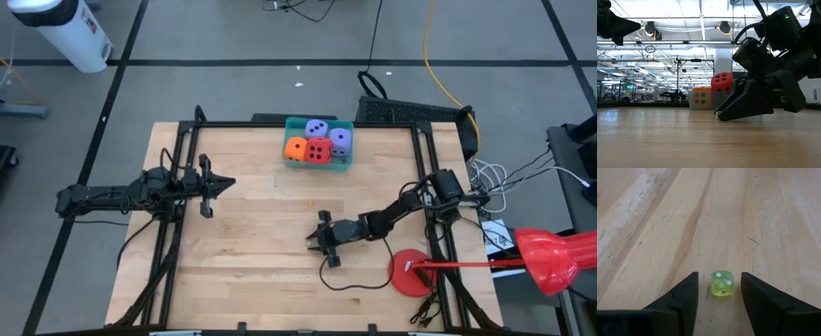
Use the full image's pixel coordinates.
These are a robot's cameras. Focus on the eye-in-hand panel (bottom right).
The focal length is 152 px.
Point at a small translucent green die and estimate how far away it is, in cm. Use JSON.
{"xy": [722, 283], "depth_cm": 10.1}
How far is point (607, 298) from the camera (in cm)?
10.0
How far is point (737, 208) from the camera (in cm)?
16.7
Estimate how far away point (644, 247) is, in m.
0.126
